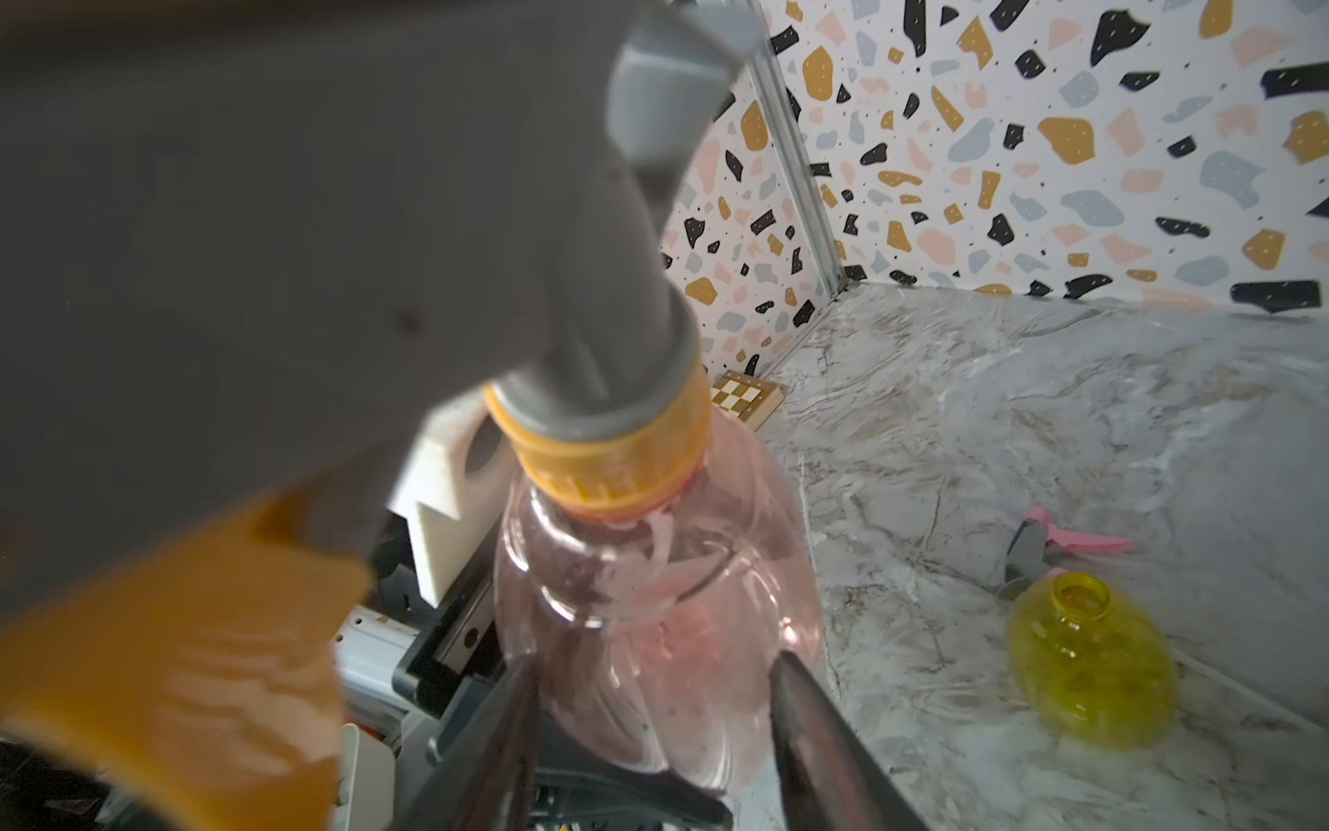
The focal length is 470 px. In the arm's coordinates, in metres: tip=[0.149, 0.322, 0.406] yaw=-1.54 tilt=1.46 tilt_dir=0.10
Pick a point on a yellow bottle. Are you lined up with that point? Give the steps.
Yellow bottle: pixel (1091, 656)
Spot straight below the gripper: (754, 772)
Offset right in the picture ≈ 0.137 m
Offset up in the picture ≈ 0.109 m
Picture right, in the arm's axes = (cos(yaw), sin(yaw)) = (cos(-1.54), sin(-1.54)) = (0.031, -1.000)
Picture up, in the arm's axes = (-sin(yaw), cos(yaw)) = (1.000, 0.031)
Move = offset right × picture right + offset up × picture up = 0.137 × (0.031, -1.000) + 0.109 × (1.000, 0.031) = (0.113, -0.134) m
Target = tip + move = (0.149, 0.322) + (0.113, -0.134) = (0.262, 0.188) m
Length of the move = √(0.113² + (-0.134)²) = 0.175 m
Lined up (within 0.02 m)? 0.175 ≥ 0.02, so no
